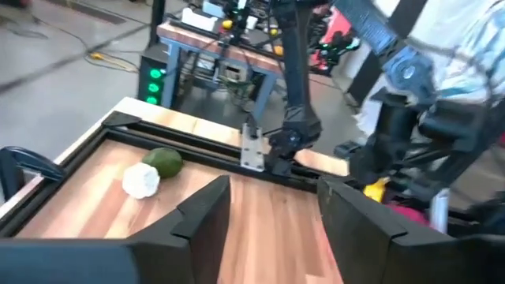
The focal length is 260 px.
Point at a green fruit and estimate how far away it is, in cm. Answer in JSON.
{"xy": [163, 158], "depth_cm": 46.1}
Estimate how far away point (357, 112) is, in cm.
370.2
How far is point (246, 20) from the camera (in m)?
1.508
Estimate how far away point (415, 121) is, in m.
0.393
